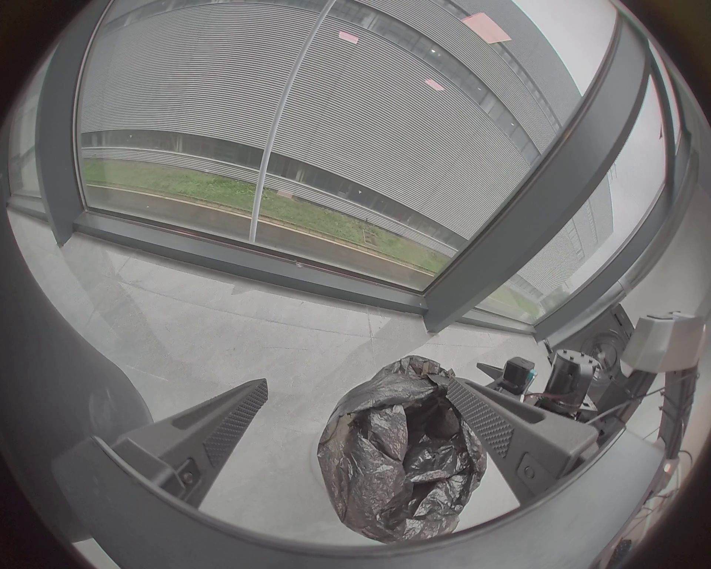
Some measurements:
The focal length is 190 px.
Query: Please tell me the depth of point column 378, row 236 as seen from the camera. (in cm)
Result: 55.3 cm or so.
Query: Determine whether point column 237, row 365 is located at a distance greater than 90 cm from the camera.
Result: no
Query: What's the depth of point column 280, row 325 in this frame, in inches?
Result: I'd estimate 18.8 in.
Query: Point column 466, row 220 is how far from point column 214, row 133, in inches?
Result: approx 28.0 in
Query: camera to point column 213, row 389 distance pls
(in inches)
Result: Its depth is about 12.3 in.
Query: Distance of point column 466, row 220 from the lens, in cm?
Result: Depth: 53.2 cm.
